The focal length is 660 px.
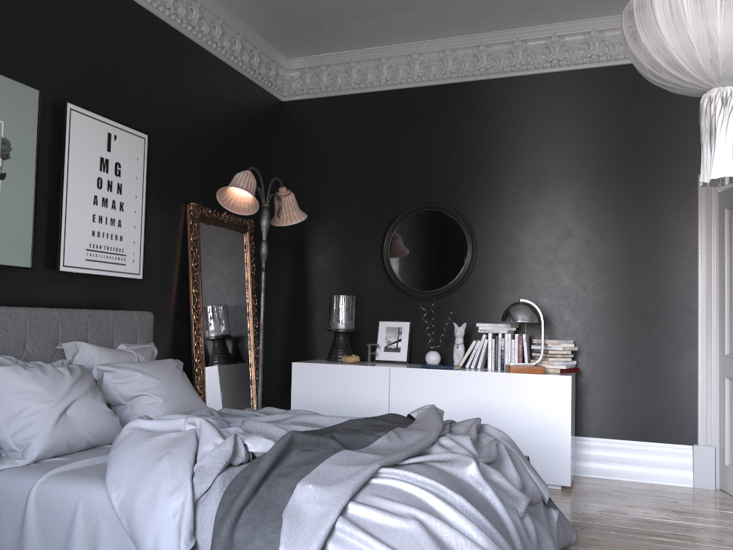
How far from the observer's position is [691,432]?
17.4 feet

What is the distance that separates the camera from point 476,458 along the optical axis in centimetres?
302

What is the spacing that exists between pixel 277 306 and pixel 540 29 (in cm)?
360

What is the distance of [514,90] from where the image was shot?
6.02 meters

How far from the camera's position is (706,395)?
5.27 m

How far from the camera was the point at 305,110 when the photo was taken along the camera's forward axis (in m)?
6.77

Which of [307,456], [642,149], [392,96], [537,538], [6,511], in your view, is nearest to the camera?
[307,456]

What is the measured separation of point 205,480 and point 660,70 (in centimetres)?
245

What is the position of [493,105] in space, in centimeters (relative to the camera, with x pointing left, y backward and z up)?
(-117, -608, 155)

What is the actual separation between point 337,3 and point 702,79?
3.61m

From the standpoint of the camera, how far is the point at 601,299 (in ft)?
18.5

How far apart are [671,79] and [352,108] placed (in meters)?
4.18

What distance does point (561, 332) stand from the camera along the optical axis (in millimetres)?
5715

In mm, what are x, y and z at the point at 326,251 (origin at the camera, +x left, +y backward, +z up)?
(403, -6569, 236)

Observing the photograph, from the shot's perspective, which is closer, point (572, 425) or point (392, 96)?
point (572, 425)

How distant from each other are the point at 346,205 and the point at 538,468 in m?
3.03

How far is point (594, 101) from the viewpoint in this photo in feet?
18.9

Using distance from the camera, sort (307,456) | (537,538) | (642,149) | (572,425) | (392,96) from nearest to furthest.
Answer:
(307,456) → (537,538) → (572,425) → (642,149) → (392,96)

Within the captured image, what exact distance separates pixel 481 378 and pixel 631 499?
4.58 feet

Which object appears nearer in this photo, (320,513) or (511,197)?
(320,513)

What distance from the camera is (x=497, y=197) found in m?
6.01

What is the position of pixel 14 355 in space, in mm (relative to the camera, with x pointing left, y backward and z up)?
(1920, -3571, -437)

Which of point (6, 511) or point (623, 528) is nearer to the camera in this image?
point (6, 511)
